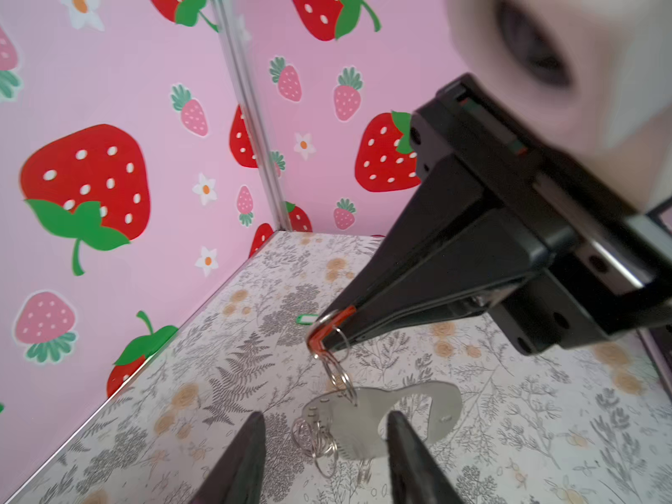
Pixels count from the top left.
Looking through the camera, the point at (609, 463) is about 28 cm away.
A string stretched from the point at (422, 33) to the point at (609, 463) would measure 62 cm.
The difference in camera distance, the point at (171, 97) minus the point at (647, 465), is 27 cm.
